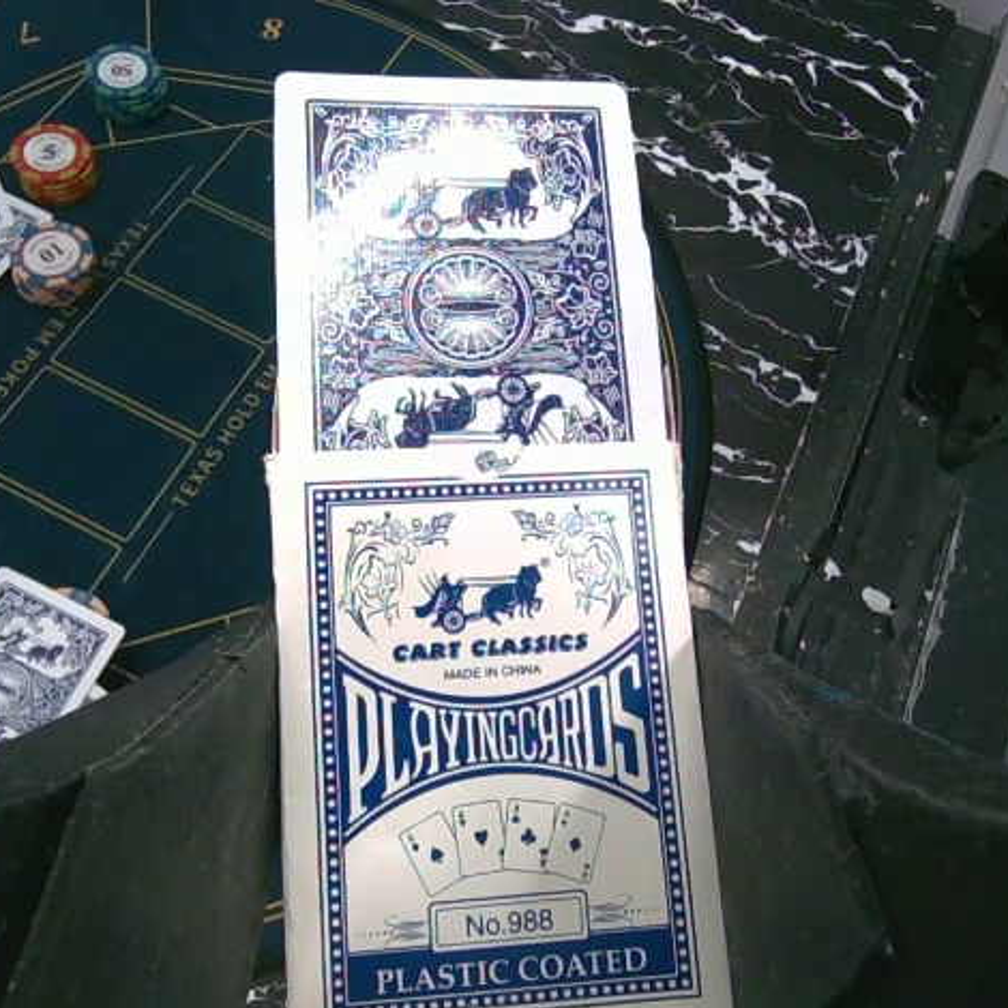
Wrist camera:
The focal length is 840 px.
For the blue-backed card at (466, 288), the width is 6.3cm.
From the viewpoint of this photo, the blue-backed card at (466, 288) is 14.2cm away.
